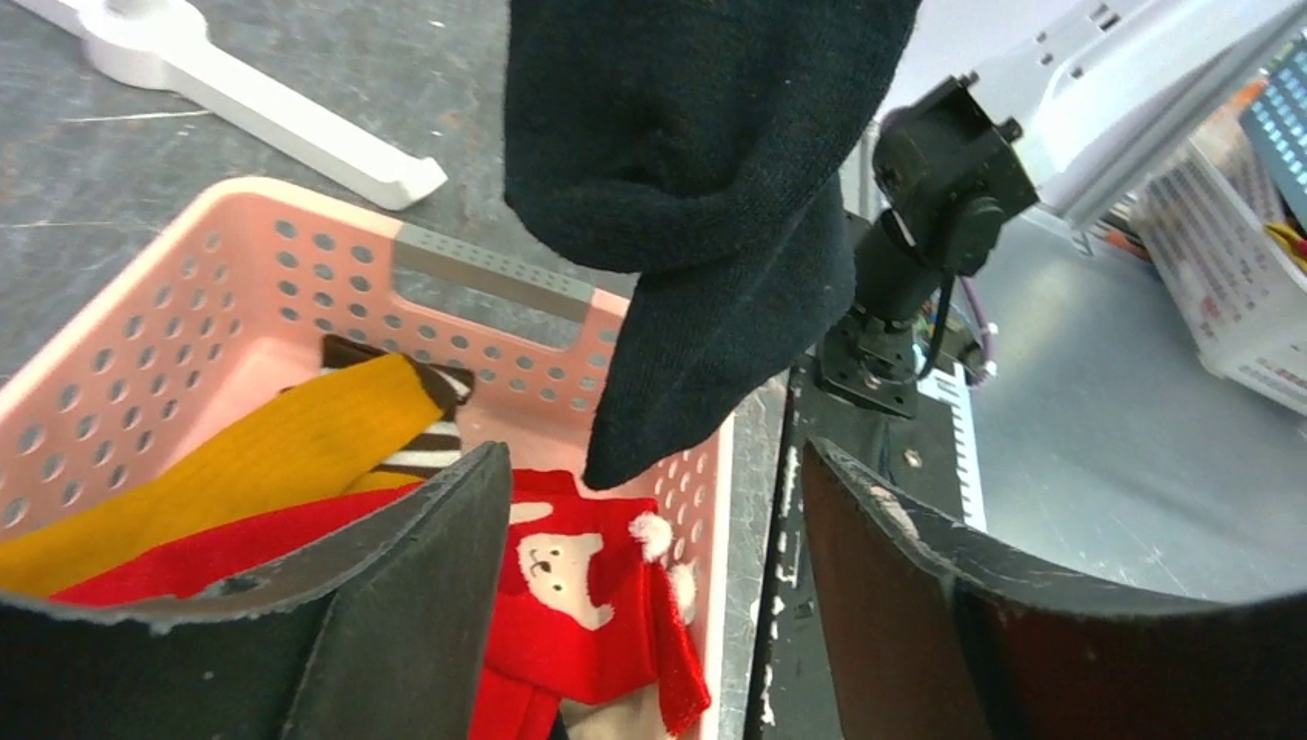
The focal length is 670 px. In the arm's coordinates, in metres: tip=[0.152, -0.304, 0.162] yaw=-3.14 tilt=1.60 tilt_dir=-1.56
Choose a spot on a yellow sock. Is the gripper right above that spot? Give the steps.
Yellow sock: at (284, 461)
Going straight down, the gripper lands at: (655, 455)
Gap right in the image ≈ -0.100 m
Gap up in the image ≈ 0.039 m
Image right, in the arm's axes = (cos(yaw), sin(yaw)) = (cos(-3.14), sin(-3.14)) = (-1.000, -0.002)
Image up, in the arm's axes = (-sin(yaw), cos(yaw)) = (0.002, -1.000)
Move = gap right × image right + gap up × image up = -0.100 × (-1.000, -0.002) + 0.039 × (0.002, -1.000) = (0.100, -0.039) m
Goal = tip + move = (0.152, -0.304) + (0.100, -0.039) = (0.252, -0.343) m
Distance to move = √(0.100² + (-0.039)²) = 0.107 m
Lined up (within 0.02 m)? 0.107 ≥ 0.02, so no
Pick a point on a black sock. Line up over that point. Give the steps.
Black sock: at (692, 104)
Going straight down, the gripper lands at: (655, 455)
Gap right in the image ≈ -0.012 m, after correcting for the viewing angle (in raw pixels, the point is right of the landing spot)
Gap up in the image ≈ 0.033 m
Image right, in the arm's axes = (cos(yaw), sin(yaw)) = (cos(-3.14), sin(-3.14)) = (-1.000, -0.002)
Image up, in the arm's axes = (-sin(yaw), cos(yaw)) = (0.002, -1.000)
Move = gap right × image right + gap up × image up = -0.012 × (-1.000, -0.002) + 0.033 × (0.002, -1.000) = (0.012, -0.033) m
Goal = tip + move = (0.152, -0.304) + (0.012, -0.033) = (0.164, -0.337) m
Distance to move = √(0.012² + (-0.033)²) = 0.035 m
Lined up before the move (within 0.02 m)? 0.035 ≥ 0.02, so no
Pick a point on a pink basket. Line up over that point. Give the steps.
Pink basket: at (265, 273)
Going straight down, the gripper lands at: (655, 455)
Gap right in the image ≈ -0.138 m
Gap up in the image ≈ 0.126 m
Image right, in the arm's axes = (cos(yaw), sin(yaw)) = (cos(-3.14), sin(-3.14)) = (-1.000, -0.002)
Image up, in the arm's axes = (-sin(yaw), cos(yaw)) = (0.002, -1.000)
Move = gap right × image right + gap up × image up = -0.138 × (-1.000, -0.002) + 0.126 × (0.002, -1.000) = (0.138, -0.126) m
Goal = tip + move = (0.152, -0.304) + (0.138, -0.126) = (0.290, -0.430) m
Distance to move = √(0.138² + (-0.126)²) = 0.187 m
Lined up before the move (within 0.02 m)? 0.187 ≥ 0.02, so no
